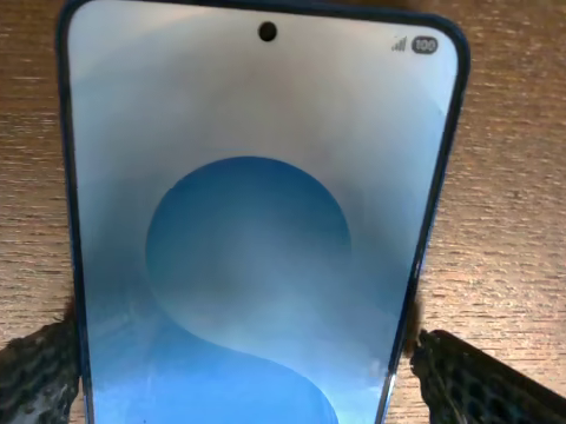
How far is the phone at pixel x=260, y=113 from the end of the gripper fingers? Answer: about 57 millimetres
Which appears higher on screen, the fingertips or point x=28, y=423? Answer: the fingertips
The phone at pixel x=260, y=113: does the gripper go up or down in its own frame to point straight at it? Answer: up
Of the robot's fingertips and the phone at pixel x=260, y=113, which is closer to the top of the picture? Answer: the phone at pixel x=260, y=113
